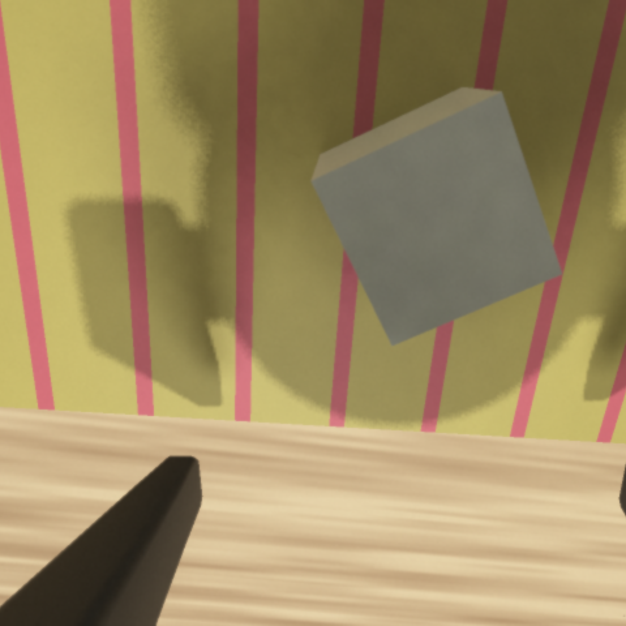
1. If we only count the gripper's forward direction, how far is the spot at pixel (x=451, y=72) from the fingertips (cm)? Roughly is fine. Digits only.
2
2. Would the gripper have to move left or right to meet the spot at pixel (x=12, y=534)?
left
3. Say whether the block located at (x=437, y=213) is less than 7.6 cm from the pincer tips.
Yep.
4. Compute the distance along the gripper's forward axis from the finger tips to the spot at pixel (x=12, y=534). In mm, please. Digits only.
26
